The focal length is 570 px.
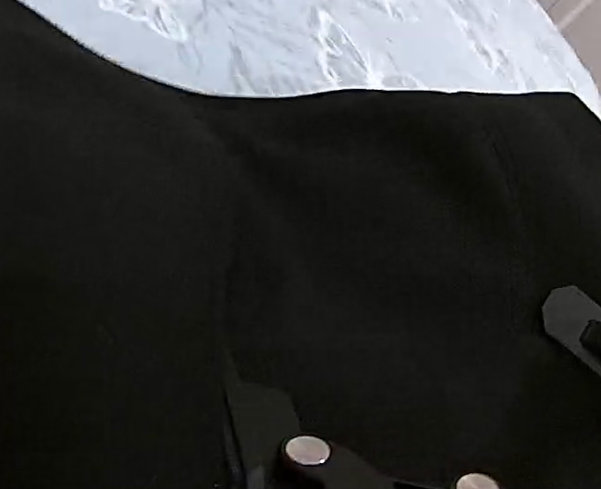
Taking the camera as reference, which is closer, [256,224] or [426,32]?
[256,224]

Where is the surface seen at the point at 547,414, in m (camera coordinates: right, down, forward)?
(0.080, 0.052, 0.162)

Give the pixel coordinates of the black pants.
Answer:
[182,242]

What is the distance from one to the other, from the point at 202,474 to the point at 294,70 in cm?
32.4

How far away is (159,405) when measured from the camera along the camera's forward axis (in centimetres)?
8.7

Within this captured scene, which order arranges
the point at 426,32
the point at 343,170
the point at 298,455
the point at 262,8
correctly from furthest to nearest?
the point at 426,32 → the point at 262,8 → the point at 343,170 → the point at 298,455

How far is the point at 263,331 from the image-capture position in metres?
0.146

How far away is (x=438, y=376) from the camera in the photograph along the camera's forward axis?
0.518ft

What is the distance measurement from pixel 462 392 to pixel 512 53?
627mm

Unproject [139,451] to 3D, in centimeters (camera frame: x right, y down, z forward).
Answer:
(-2.2, 3.1, 7.8)

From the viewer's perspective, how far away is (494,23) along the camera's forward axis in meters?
0.686

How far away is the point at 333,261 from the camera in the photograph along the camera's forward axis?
6.69 inches

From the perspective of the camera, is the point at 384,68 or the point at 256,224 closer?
the point at 256,224

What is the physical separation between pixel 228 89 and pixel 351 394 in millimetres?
225

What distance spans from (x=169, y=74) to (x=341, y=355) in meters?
0.208

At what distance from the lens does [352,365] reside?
0.492 feet

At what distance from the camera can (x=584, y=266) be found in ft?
0.630

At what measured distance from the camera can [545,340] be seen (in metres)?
0.179
